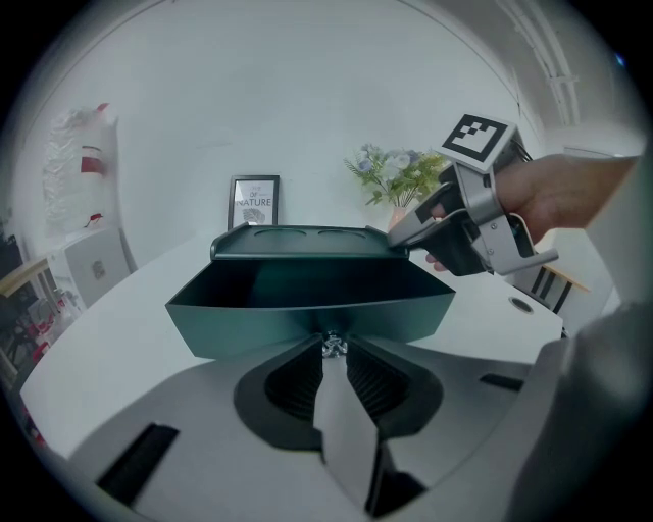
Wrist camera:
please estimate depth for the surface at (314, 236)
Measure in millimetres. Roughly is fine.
231 mm
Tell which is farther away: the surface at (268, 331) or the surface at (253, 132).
the surface at (253, 132)
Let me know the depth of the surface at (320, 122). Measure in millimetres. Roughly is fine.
403 mm
